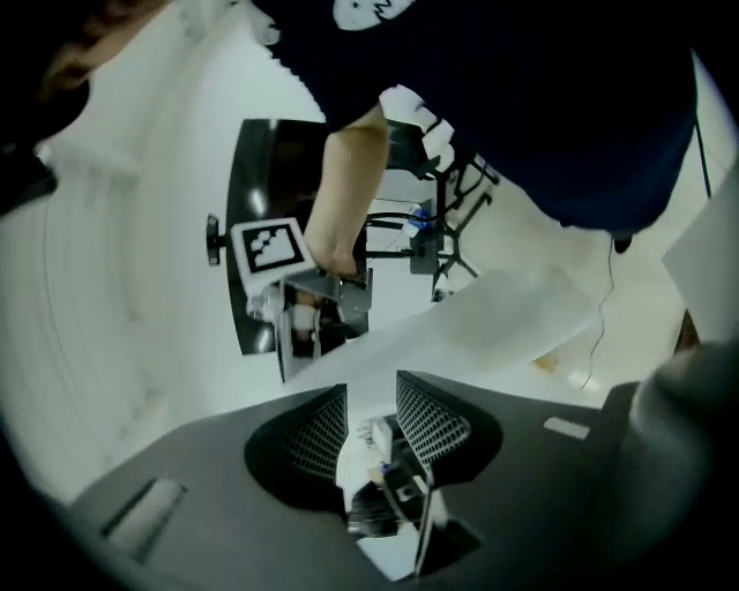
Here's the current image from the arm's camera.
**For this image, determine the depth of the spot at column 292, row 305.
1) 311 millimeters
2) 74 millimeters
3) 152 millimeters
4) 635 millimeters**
3) 152 millimeters

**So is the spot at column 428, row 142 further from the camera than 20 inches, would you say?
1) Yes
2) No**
1) Yes

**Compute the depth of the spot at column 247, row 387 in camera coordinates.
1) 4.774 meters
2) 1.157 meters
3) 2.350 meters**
2) 1.157 meters

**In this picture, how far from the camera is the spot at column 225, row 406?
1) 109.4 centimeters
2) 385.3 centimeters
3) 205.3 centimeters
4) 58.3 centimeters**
1) 109.4 centimeters

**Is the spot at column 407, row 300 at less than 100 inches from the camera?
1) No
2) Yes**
2) Yes

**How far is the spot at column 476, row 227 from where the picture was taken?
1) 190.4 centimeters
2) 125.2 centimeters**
2) 125.2 centimeters

